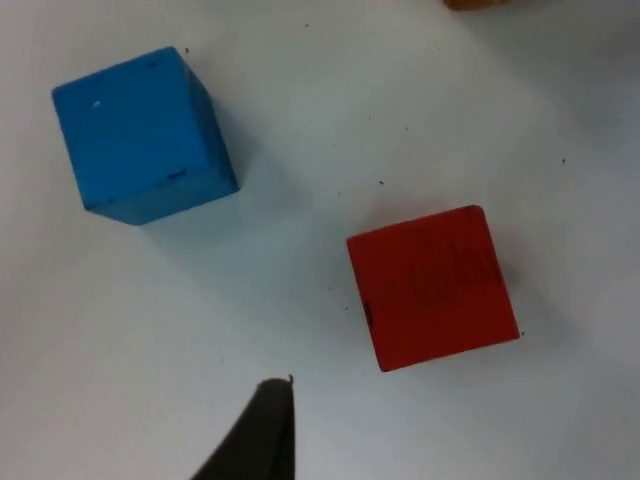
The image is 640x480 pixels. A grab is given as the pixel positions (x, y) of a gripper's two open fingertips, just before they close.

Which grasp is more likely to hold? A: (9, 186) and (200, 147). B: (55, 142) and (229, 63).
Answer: B

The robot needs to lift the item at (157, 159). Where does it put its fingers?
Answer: [[60, 171], [255, 124]]

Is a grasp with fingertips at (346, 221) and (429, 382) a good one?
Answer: Yes

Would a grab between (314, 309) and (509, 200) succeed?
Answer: Yes

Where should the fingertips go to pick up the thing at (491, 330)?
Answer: [[335, 311], [514, 266]]

